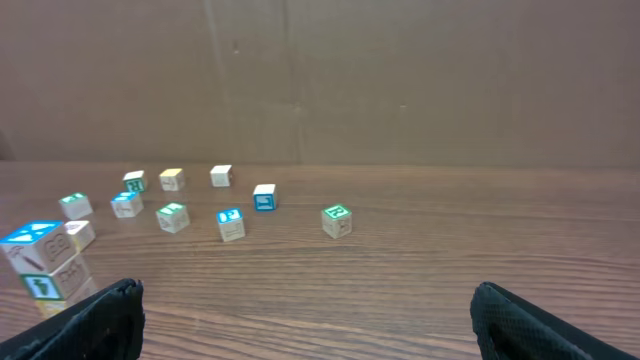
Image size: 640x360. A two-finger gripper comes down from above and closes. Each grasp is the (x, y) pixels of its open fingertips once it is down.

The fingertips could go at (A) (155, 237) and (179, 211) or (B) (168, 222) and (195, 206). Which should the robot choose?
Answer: A

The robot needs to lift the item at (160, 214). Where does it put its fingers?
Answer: [[151, 227], [199, 217]]

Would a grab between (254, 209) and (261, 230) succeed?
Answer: No

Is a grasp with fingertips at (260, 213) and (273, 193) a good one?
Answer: Yes

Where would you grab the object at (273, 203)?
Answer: [[250, 203], [283, 202]]

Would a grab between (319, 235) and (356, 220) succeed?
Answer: Yes

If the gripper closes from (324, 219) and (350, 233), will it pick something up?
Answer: Yes

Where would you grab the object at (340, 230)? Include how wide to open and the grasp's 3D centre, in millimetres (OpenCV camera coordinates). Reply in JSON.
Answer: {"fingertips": [[315, 227], [359, 225]], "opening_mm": 59, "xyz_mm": [27, 64, 433]}

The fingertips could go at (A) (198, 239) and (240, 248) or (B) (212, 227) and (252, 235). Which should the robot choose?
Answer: B

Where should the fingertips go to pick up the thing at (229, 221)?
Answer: [[213, 235], [251, 224]]

